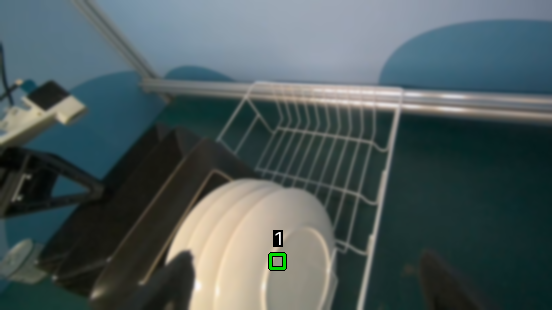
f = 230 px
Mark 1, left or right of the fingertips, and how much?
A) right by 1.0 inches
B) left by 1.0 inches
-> B
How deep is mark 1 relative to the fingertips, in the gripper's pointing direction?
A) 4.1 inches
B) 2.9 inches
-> A
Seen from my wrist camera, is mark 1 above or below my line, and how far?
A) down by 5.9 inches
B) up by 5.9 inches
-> A
